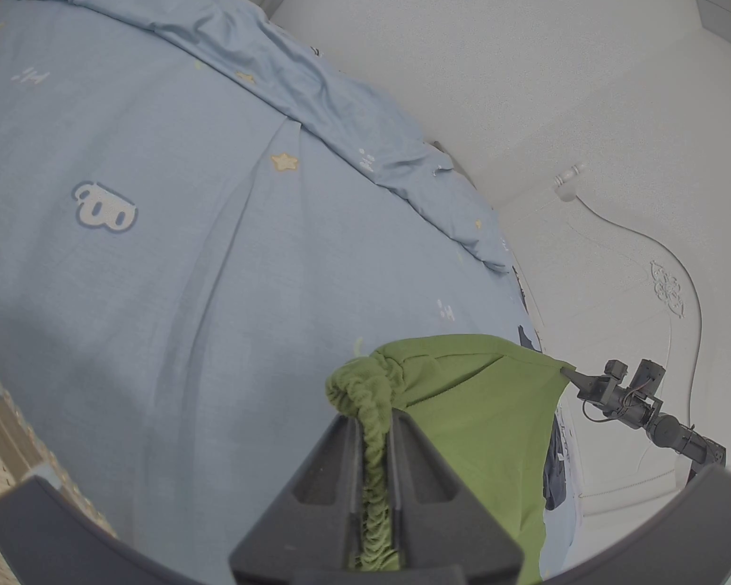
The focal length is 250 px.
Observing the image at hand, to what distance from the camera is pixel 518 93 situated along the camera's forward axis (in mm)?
1010

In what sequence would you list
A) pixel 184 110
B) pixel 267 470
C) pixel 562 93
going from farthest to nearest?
1. pixel 562 93
2. pixel 184 110
3. pixel 267 470

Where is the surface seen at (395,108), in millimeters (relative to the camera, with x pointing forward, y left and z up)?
(520, -72, 462)

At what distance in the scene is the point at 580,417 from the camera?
0.64 metres

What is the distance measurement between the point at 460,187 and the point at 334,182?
0.44 metres

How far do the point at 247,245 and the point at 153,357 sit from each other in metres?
0.11

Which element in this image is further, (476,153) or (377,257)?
(476,153)

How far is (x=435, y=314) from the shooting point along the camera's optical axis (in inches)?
13.48

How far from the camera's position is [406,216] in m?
0.43

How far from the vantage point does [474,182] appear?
1.48 meters

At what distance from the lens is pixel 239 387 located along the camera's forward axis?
0.14 metres

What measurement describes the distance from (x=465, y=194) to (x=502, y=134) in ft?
3.75

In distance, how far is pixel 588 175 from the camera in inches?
32.62

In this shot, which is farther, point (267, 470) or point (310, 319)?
point (310, 319)

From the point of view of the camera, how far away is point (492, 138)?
1276 mm

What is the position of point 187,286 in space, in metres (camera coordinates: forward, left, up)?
(0.138, 0.115, 0.003)

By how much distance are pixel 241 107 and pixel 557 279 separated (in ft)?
3.79

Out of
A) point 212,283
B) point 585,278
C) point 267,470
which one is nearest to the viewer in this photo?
point 267,470

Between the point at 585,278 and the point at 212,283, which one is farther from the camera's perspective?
the point at 585,278

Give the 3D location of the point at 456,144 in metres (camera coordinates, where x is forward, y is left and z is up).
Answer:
(1.323, -0.568, 0.922)

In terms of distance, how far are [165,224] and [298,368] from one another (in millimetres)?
141

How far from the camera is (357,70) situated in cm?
97.4

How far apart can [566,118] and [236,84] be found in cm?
177.8
